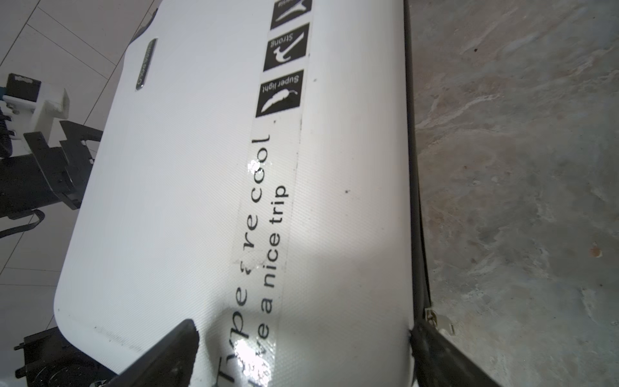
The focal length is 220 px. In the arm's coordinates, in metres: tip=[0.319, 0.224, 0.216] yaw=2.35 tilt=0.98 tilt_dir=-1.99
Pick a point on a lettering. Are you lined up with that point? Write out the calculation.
Lettering: at (264, 234)
Where the gripper would land if lowered straight down: (295, 332)
Error right in the image ≈ -0.002 m
Error up in the image ≈ 0.035 m
Image right, in the arm's axes = (cos(yaw), sin(yaw)) = (cos(2.35), sin(2.35)) = (-0.703, 0.711)
Image up, in the arm's axes = (-sin(yaw), cos(yaw)) = (-0.711, -0.703)
Move = error right * image right + error up * image up = -0.002 * (-0.703, 0.711) + 0.035 * (-0.711, -0.703) = (-0.023, -0.026) m
Target = tip + move = (0.319, 0.224) + (-0.023, -0.026) = (0.296, 0.198) m
Distance to move = sqrt((-0.023)^2 + (-0.026)^2) = 0.035 m
Lined up (within 0.02 m)? 0.035 >= 0.02, so no
